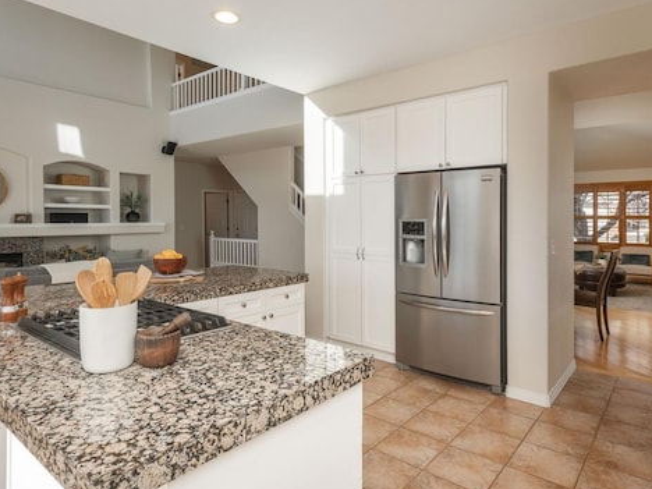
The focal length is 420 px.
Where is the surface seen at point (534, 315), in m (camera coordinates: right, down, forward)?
(1.47, 0.50, 2.99)

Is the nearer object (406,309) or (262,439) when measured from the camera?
(262,439)

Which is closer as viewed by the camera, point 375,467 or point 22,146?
point 375,467

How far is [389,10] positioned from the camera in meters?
2.57

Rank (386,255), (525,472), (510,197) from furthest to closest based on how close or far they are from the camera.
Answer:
(386,255)
(510,197)
(525,472)

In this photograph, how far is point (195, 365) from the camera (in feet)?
3.74

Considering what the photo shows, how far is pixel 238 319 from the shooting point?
103 inches

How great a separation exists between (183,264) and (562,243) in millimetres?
2854

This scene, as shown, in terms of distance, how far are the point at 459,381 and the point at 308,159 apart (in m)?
2.49

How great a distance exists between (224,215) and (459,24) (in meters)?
8.57

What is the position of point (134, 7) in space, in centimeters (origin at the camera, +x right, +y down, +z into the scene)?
(-117, -144, 253)

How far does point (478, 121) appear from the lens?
3163 millimetres

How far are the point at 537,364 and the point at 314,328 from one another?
211 centimetres

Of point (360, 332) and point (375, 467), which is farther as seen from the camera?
point (360, 332)

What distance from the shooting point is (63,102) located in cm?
666

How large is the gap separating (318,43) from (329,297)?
2296mm

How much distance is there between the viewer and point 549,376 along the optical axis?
298cm

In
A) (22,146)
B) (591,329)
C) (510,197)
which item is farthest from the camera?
(22,146)

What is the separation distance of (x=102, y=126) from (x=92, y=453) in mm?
7584

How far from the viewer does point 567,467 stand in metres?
2.23

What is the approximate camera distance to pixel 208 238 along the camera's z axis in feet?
33.1

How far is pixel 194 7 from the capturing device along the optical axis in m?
2.54

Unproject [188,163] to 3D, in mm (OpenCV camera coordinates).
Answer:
(-3155, -1870, 9697)
